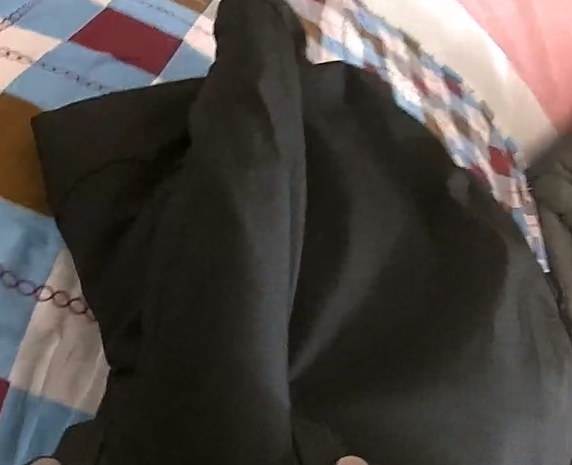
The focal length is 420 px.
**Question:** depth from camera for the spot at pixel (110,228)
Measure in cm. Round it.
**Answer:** 15 cm or so.

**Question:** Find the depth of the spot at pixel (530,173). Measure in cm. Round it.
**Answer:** It's about 110 cm away.

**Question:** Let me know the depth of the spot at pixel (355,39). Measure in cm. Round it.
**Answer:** Estimated at 65 cm.

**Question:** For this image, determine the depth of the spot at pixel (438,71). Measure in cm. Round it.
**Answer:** Close to 91 cm.

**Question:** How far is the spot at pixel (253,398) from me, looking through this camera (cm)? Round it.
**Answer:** Close to 8 cm.

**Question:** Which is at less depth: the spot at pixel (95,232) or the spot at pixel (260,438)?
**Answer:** The spot at pixel (260,438) is nearer the lens.

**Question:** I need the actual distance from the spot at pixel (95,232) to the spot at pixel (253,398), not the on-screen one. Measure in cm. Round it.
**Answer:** I get 10 cm.

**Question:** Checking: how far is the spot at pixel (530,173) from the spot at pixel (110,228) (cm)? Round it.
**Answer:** Somewhere around 127 cm.

